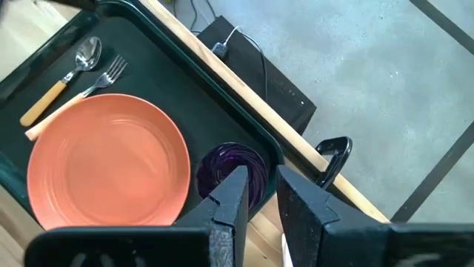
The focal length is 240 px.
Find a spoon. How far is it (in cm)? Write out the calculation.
Position in the image: (87, 55)
Opposite edges: (30, 125), (99, 40)
Size in the image = sqrt((99 - 30)**2 + (125 - 40)**2) = 109 px
True size ~ 18.6 cm
Distance = focal length * true size / size in the image = 240 * 18.6 / 109 = 41.0 cm
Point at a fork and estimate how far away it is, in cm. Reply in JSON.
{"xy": [111, 75], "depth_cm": 41.8}
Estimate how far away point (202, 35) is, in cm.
80.6
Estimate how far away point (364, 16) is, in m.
1.380
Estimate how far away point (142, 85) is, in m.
0.420
